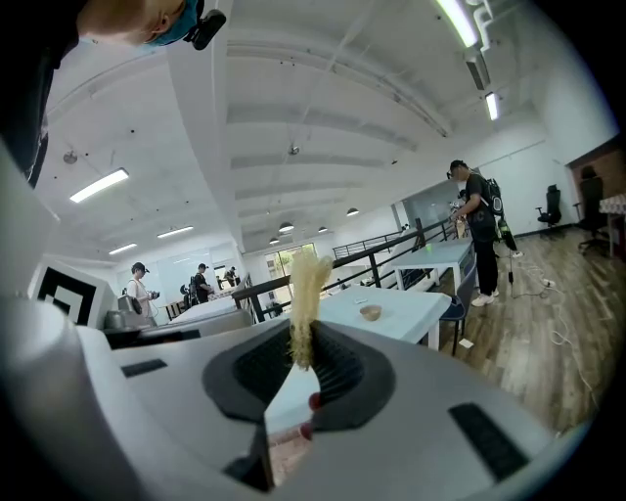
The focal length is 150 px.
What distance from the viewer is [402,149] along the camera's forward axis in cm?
396.1

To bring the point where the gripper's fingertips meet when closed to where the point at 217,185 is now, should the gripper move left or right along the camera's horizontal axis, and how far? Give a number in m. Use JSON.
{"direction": "left", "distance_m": 1.011}

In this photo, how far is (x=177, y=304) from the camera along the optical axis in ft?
12.799

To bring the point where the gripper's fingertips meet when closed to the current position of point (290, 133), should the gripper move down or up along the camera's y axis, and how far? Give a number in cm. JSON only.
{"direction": "up", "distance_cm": 251.3}

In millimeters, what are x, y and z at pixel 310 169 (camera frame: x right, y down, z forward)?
(162, -2459, 4276)

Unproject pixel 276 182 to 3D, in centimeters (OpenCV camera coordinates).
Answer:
(-92.7, -210.9, 443.0)

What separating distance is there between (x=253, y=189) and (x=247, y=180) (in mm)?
518

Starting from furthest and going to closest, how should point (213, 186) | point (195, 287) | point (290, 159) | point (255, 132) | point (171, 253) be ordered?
point (171, 253), point (290, 159), point (195, 287), point (255, 132), point (213, 186)

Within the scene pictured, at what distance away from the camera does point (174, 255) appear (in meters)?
4.266

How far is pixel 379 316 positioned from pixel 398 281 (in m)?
1.198

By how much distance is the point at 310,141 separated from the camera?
3.091 m

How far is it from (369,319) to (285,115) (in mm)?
3140

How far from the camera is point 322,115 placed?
232.4 cm

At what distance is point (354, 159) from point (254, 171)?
317.7 centimetres

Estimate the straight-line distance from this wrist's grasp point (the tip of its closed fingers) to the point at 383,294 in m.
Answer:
1.020

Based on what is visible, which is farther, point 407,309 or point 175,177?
point 175,177

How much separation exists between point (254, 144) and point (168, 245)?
4.656 m

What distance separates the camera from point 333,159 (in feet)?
13.236

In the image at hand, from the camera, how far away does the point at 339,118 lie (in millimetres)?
2489

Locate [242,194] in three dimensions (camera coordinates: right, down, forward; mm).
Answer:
(-2011, -1725, 4323)

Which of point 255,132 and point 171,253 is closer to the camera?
point 255,132

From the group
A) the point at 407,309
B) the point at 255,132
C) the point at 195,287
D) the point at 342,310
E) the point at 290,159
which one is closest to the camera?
the point at 407,309

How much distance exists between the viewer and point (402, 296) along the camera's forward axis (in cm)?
79.8

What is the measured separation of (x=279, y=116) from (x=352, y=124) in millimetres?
1757

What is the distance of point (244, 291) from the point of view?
115.0 centimetres

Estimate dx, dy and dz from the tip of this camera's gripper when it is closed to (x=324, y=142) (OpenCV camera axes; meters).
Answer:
(0.486, -2.741, 3.137)

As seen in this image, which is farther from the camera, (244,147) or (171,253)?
(171,253)
